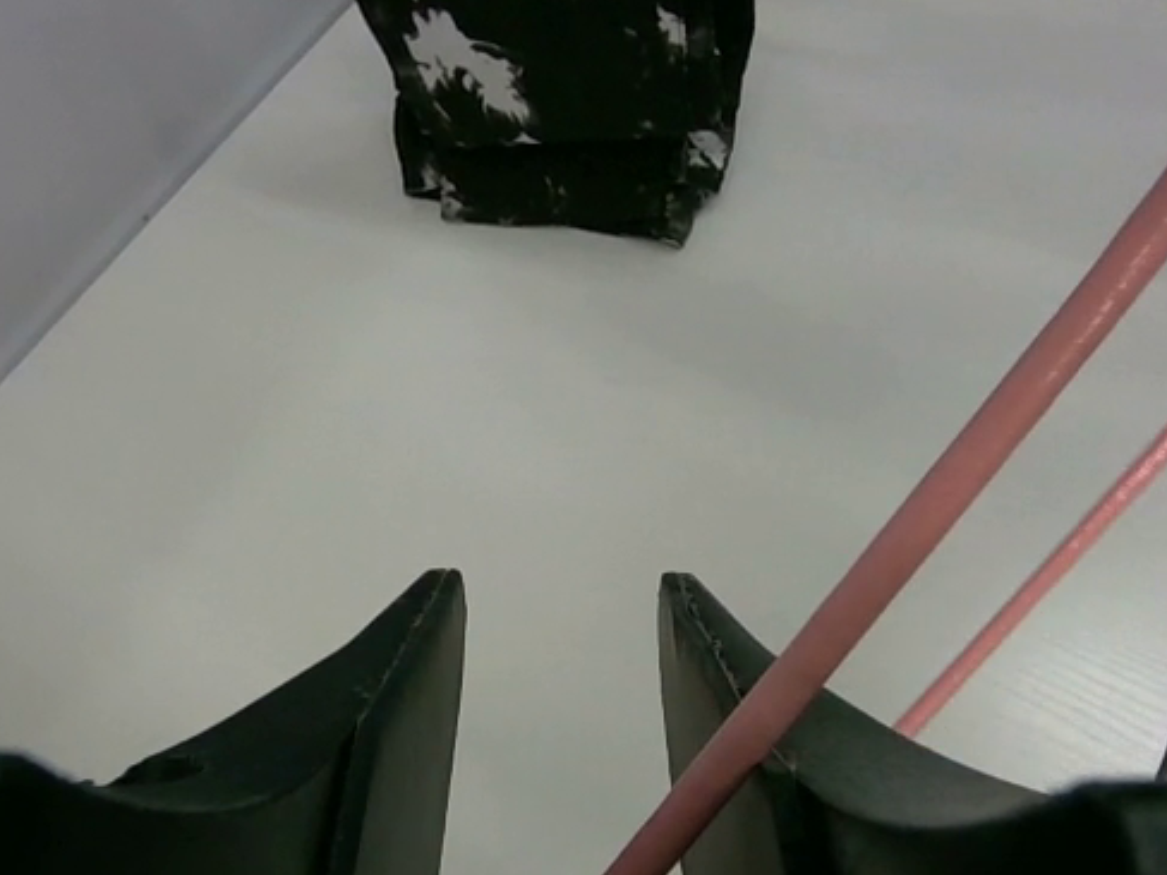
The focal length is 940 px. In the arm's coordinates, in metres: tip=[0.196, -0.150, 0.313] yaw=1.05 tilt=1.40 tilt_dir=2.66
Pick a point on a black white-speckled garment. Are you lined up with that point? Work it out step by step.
Black white-speckled garment: at (566, 39)
Spot straight below the gripper: (726, 864)
Error right in the image ≈ -0.039 m
Error up in the image ≈ 0.381 m
Image right, in the arm's axes = (cos(yaw), sin(yaw)) = (cos(1.05), sin(1.05)) = (0.498, 0.867)
Image up, in the arm's axes = (-sin(yaw), cos(yaw)) = (-0.867, 0.498)
Move = error right × image right + error up × image up = -0.039 × (0.498, 0.867) + 0.381 × (-0.867, 0.498) = (-0.350, 0.156) m
Goal = tip + move = (0.196, -0.150) + (-0.350, 0.156) = (-0.154, 0.006) m
Distance to move = √((-0.350)² + 0.156²) = 0.383 m
Lined up (within 0.02 m)? 0.383 ≥ 0.02, so no
